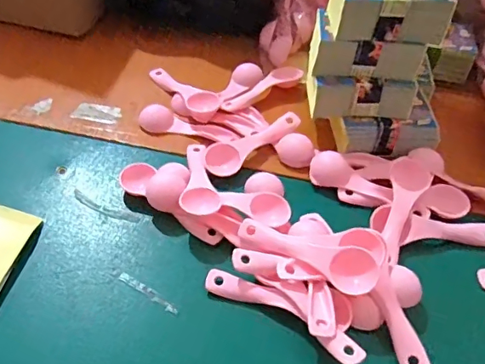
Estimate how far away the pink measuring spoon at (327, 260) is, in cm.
39.7
